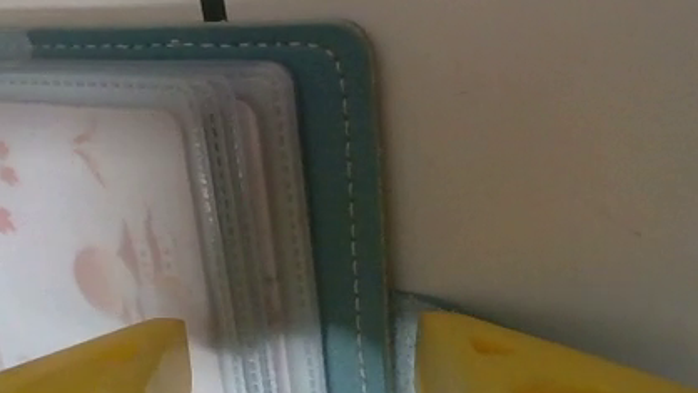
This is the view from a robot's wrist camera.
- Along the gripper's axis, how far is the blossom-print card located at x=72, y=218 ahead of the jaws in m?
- 0.017 m
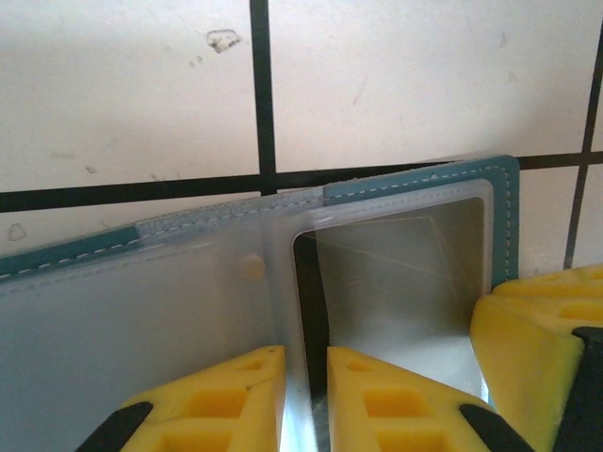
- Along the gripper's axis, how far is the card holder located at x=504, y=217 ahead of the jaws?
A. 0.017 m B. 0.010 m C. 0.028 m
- C
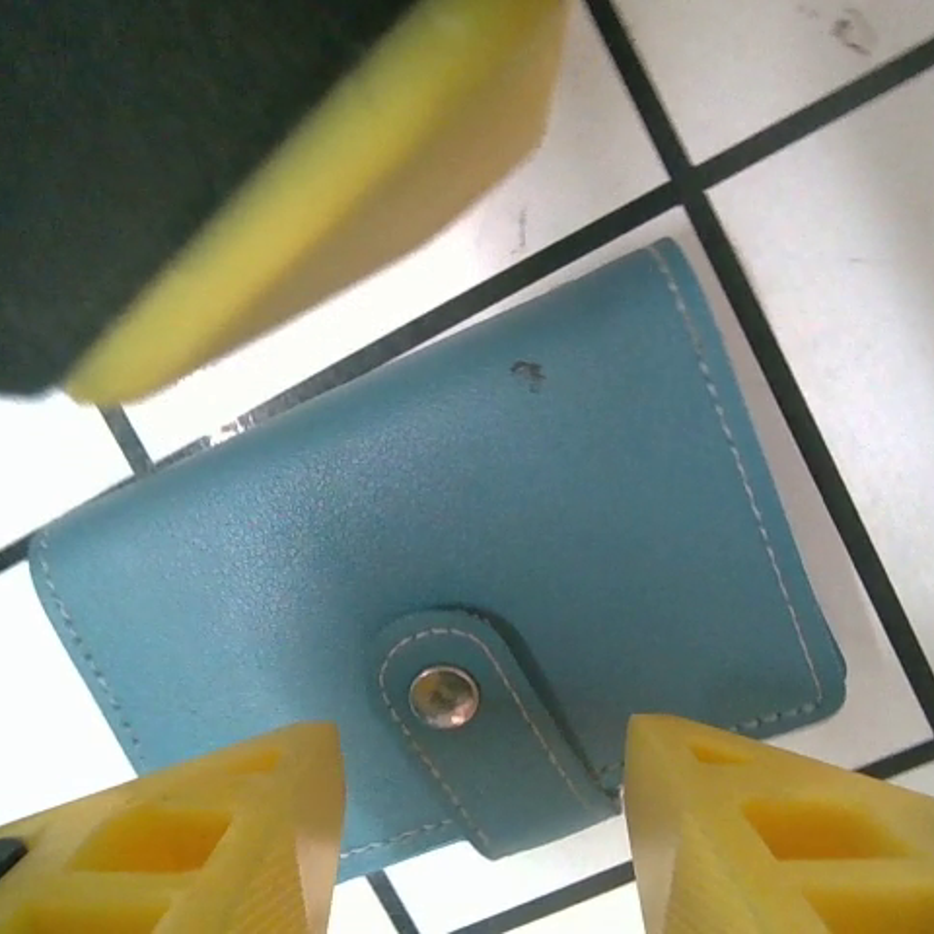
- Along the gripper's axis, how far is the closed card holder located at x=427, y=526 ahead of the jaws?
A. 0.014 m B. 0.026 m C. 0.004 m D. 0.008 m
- B
